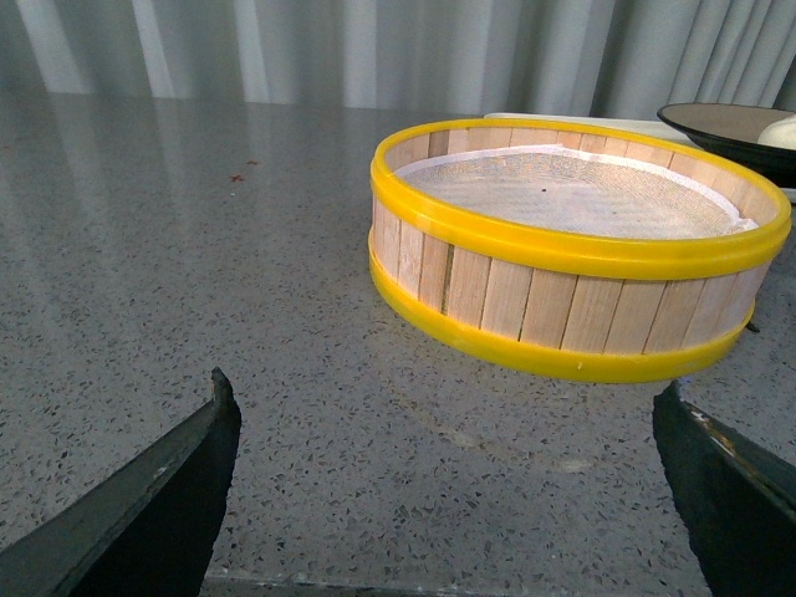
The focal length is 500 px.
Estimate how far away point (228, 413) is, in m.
0.092
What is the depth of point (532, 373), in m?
0.222
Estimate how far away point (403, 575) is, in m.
0.143
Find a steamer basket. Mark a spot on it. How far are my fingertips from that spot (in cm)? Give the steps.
Where the fingertips would meet: pixel (441, 410), depth: about 10.2 cm
Steamer basket: pixel (554, 304), depth: about 20.3 cm
Forward = object depth - fingertip depth = 20.3 - 10.2 = 10.1 cm
Right of the fingertips: about 5.5 cm
Down from the fingertips: about -2.2 cm
Total distance = sqrt(forward^2 + right^2 + down^2) = sqrt(10.1^2 + 5.5^2 + (-2.2)^2) = 11.7 cm
